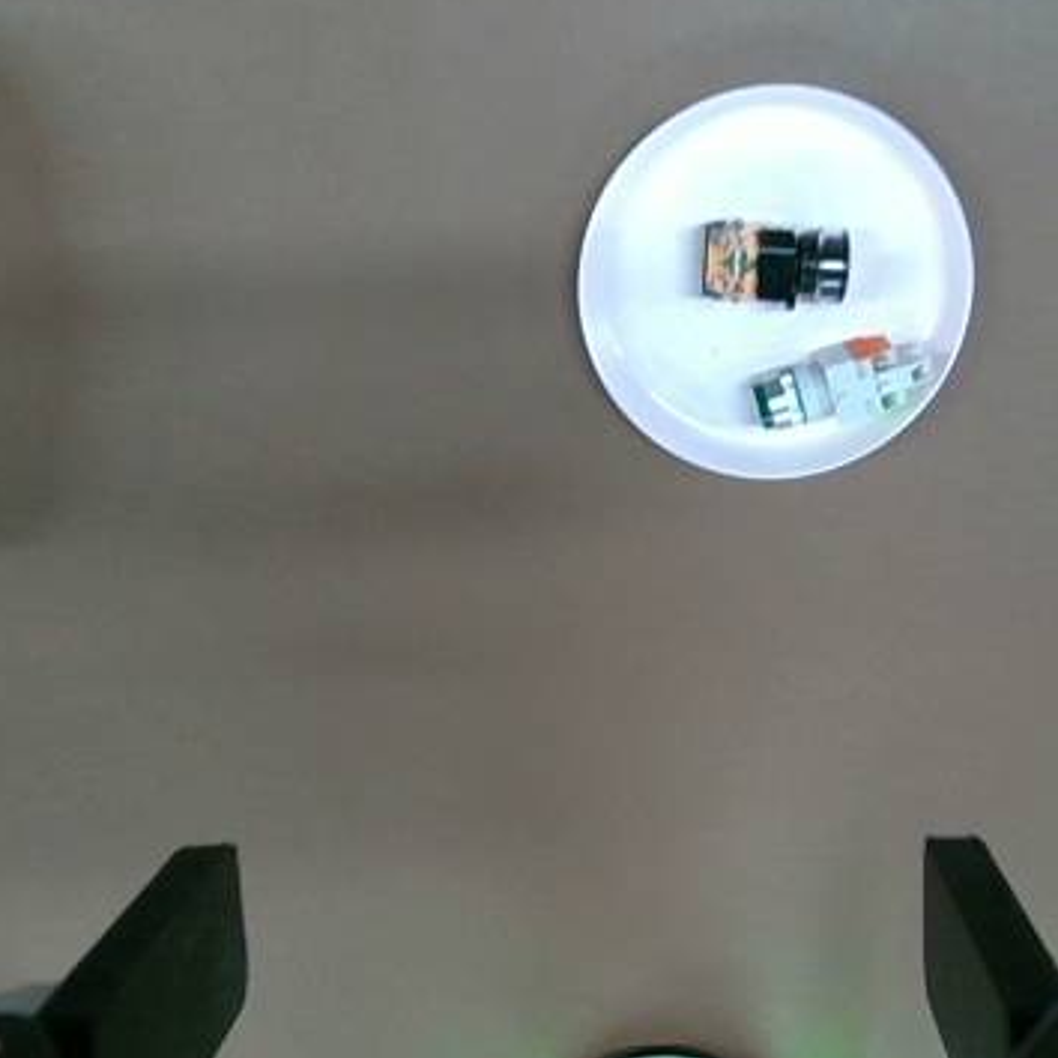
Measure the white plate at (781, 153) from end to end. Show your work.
Real span ≈ 18.2 cm
Edge pixels: (581, 280), (972, 280)
Span in pixels = 972 - 581 = 391 px
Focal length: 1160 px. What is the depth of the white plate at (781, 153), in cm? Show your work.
Depth = focal length × real span / span in pixels = 1160 × 18.2 / 391 = 54.0 cm
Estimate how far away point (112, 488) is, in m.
0.579
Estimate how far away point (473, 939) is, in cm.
65.8
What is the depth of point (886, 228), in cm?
53.8
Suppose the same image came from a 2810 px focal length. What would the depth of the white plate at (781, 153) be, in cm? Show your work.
Depth = focal length × real span / span in pixels = 2810 × 18.2 / 391 = 130.8 cm
